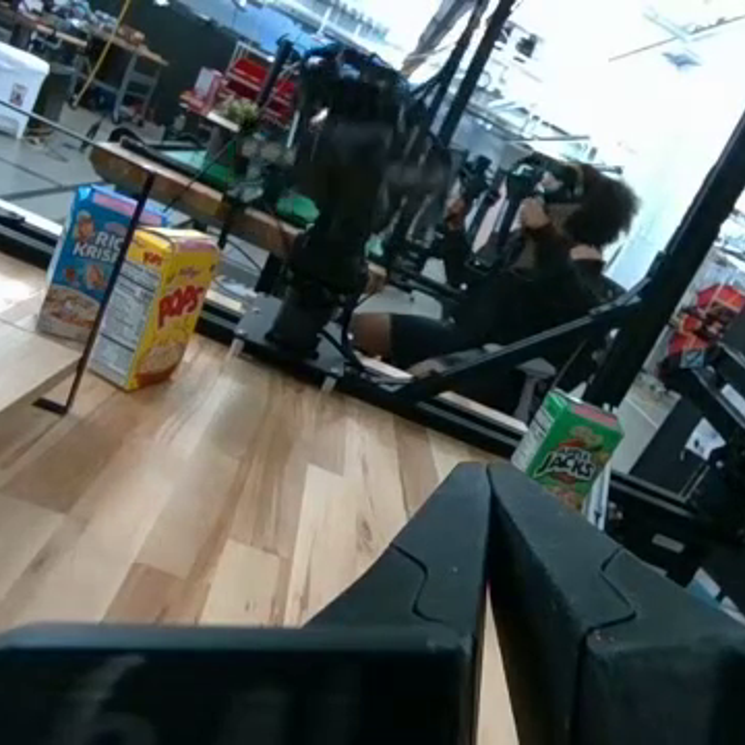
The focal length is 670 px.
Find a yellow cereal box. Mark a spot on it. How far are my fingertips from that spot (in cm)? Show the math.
Where the fingertips would meet: pixel (492, 494), depth ≈ 11.0 cm
Yellow cereal box: pixel (158, 296), depth ≈ 52.5 cm
Ahead = object depth - fingertip depth = 52.5 - 11.0 = 41.5 cm
Right of the fingertips ≈ -22.4 cm
Down from the fingertips ≈ -8.2 cm
Distance = √(ahead² + right² + down²) = √(41.5² + (-22.4)² + (-8.2)²) = 47.9 cm
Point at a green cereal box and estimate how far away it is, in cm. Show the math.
Location: (561, 456)
Edge pixels: (530, 427), (603, 467)
Span in pixels = √((603 - 530)² + (467 - 427)²) = 83 px
Real span ≈ 8.4 cm
Distance = focal length × real span / span in pixels = 670 × 8.4 / 83 = 67.8 cm
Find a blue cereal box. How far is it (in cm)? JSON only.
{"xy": [83, 259], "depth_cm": 55.3}
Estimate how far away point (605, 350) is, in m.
0.834
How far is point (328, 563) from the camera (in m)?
0.455
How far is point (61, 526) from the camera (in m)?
0.370
